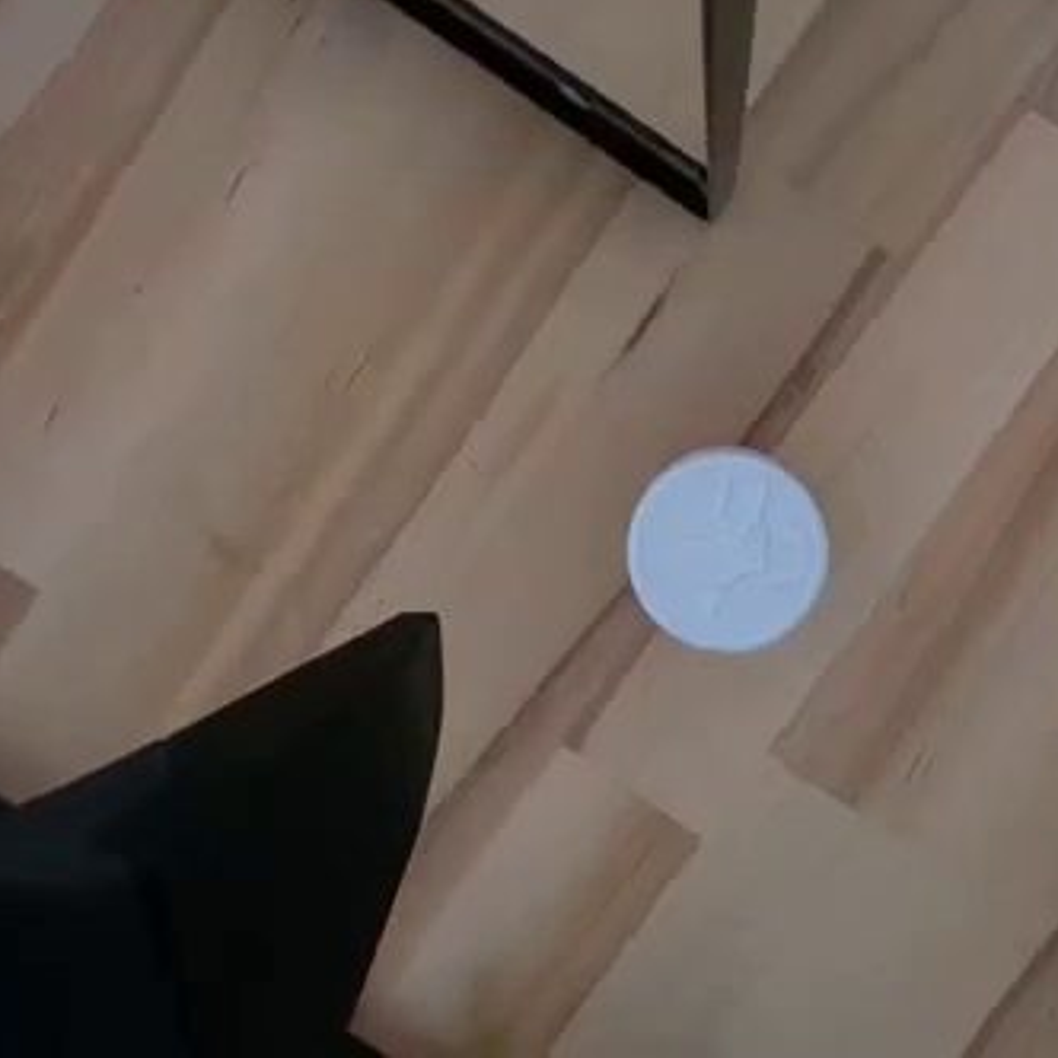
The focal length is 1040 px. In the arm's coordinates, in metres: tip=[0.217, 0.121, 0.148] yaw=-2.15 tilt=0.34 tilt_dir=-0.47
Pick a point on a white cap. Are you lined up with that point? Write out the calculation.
White cap: pixel (728, 543)
Where the gripper would land: (762, 592)
Error right in the picture: about -0.007 m
Error up in the picture: about 0.009 m
Picture right, in the arm's axes = (cos(yaw), sin(yaw)) = (cos(-2.15), sin(-2.15)) = (-0.547, -0.837)
Picture up, in the arm's axes = (-sin(yaw), cos(yaw)) = (0.837, -0.547)
Move = error right * picture right + error up * picture up = -0.007 * (-0.547, -0.837) + 0.009 * (0.837, -0.547) = (0.011, 0.001) m
Target = tip + move = (0.217, 0.121) + (0.011, 0.001) = (0.228, 0.122) m
Length of the move = sqrt(0.011^2 + 0.001^2) = 0.011 m
Lined up (within 0.02 m)? 0.011 < 0.02, so yes
